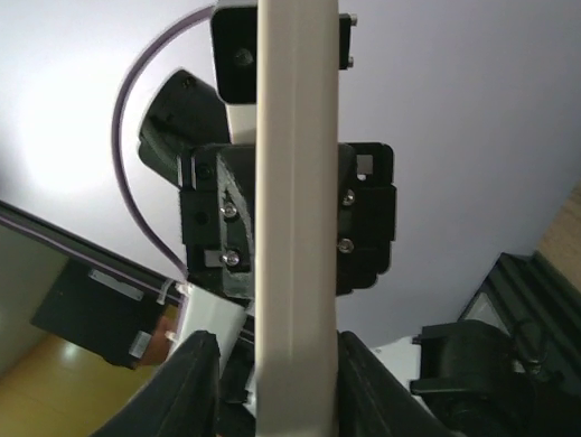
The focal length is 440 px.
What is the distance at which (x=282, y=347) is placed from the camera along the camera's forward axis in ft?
0.244

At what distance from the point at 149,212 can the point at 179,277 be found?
0.128 metres

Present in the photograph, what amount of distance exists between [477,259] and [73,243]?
2.227 feet

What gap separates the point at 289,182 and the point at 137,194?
694 mm

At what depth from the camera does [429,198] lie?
0.658 m

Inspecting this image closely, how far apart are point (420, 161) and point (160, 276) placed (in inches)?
18.68

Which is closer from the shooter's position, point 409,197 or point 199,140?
point 199,140

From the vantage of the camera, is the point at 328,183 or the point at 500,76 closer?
the point at 328,183

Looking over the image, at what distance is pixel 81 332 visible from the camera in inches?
34.02

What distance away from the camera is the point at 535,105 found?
0.594 metres

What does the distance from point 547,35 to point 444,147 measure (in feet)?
0.607

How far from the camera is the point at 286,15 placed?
7.0 cm

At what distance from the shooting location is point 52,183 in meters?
0.735

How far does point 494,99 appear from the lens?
598 millimetres

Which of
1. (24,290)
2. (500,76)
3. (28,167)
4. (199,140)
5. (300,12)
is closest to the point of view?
(300,12)

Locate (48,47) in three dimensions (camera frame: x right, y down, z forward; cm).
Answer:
(-37.7, -26.6, 64.4)

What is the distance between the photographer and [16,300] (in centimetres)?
325.9

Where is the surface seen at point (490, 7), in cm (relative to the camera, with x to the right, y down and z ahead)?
(25.8, -27.2, 56.1)

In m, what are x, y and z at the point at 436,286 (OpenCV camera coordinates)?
(0.229, 0.106, 0.706)

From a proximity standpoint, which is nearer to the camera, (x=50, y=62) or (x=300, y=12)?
(x=300, y=12)

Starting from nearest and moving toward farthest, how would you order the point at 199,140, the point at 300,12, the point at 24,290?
1. the point at 300,12
2. the point at 199,140
3. the point at 24,290

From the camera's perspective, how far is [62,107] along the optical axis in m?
0.678

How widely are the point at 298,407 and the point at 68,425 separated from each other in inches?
166.32
